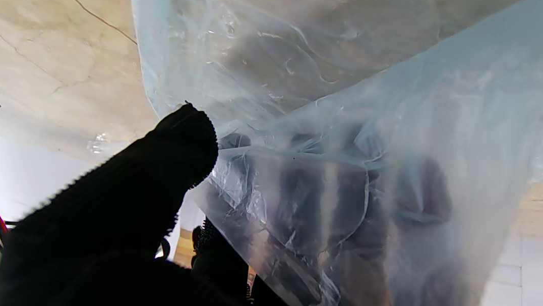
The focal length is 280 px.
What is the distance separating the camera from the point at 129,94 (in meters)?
0.201

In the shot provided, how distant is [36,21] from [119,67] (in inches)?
1.53

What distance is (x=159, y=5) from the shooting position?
0.099 meters

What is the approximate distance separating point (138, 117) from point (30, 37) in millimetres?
104

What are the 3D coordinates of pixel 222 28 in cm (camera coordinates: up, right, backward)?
(4.3, -1.7, -9.8)

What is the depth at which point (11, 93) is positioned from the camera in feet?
0.909

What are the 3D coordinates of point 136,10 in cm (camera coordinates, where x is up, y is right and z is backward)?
(5.3, -5.0, -10.6)

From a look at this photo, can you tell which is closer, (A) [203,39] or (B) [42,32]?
(A) [203,39]

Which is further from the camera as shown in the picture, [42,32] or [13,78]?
[13,78]

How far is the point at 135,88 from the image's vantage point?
18.6 centimetres

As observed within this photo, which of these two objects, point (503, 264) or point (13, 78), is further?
point (503, 264)

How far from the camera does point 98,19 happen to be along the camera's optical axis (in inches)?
4.71

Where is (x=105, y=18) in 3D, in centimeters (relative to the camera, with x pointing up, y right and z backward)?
(5.5, -6.8, -11.8)

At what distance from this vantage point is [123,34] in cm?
12.7

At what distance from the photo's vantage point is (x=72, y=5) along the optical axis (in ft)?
0.376

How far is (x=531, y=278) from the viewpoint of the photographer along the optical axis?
0.360 meters

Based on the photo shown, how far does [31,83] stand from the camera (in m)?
0.228

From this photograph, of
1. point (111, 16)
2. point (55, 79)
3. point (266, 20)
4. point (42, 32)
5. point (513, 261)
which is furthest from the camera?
point (513, 261)

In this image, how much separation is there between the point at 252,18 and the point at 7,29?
0.143 m

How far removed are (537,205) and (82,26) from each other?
33.1cm

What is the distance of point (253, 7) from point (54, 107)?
294 mm

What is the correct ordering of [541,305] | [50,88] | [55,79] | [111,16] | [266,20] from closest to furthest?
[266,20] < [111,16] < [55,79] < [50,88] < [541,305]

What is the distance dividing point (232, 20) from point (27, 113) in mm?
388
